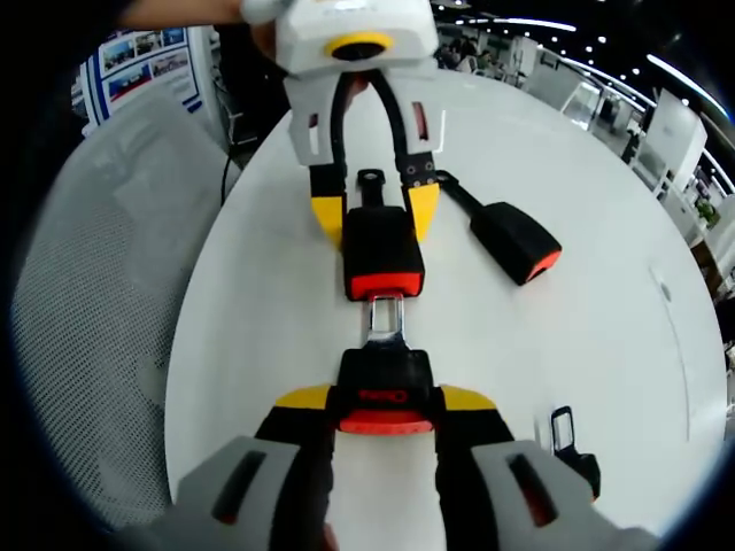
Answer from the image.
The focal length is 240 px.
i need the depth for pixel x=176, y=351
13 cm
i need the depth for pixel x=572, y=202
24 cm
i need the depth for pixel x=416, y=305
16 cm
i need the depth for pixel x=360, y=102
43 cm
i need the depth for pixel x=213, y=428
11 cm
i need the depth for pixel x=369, y=409
10 cm
How far is pixel x=416, y=305 to pixel x=572, y=202?
29 cm
